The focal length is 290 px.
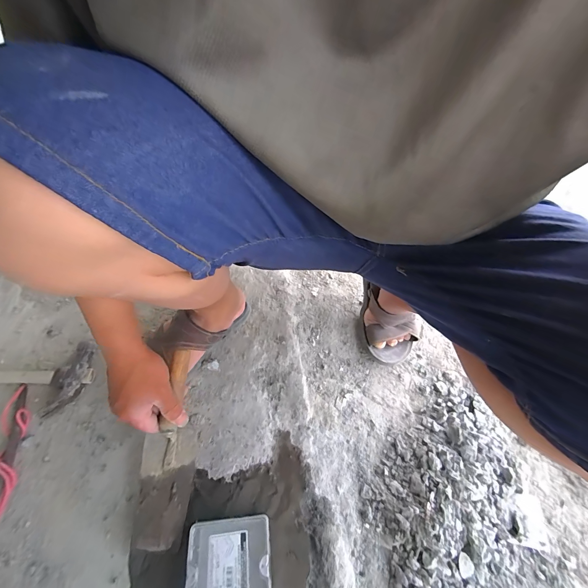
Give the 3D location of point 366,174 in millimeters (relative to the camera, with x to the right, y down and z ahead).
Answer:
(50, -83, 202)

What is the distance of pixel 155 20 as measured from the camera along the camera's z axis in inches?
5.77

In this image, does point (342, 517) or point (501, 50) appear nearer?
point (501, 50)

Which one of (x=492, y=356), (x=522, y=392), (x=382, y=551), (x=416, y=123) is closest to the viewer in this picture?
(x=416, y=123)

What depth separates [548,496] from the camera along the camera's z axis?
46.4 centimetres

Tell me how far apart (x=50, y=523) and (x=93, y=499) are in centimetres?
5.1

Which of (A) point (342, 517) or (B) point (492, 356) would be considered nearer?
(B) point (492, 356)

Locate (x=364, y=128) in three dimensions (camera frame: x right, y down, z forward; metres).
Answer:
(0.045, -0.106, 0.186)

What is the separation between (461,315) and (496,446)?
35.5 centimetres

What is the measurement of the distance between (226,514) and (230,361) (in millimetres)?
226

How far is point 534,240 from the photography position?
0.267m

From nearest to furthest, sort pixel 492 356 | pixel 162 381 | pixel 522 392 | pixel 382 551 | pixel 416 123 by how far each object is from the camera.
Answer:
pixel 416 123, pixel 522 392, pixel 492 356, pixel 162 381, pixel 382 551

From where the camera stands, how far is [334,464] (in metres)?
0.463

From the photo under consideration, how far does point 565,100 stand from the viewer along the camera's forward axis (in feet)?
0.522

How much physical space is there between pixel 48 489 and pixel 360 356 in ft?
1.755

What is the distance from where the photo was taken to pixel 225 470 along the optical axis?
43.6 cm

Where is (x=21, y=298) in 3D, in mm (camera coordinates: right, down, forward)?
(-542, 9, 579)

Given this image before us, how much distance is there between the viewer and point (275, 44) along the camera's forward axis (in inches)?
6.08

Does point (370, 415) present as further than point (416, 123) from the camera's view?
Yes

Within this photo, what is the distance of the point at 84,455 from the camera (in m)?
0.436

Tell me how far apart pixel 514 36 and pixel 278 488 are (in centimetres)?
52.0

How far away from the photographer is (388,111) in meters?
0.178

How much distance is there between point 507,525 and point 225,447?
16.95 inches
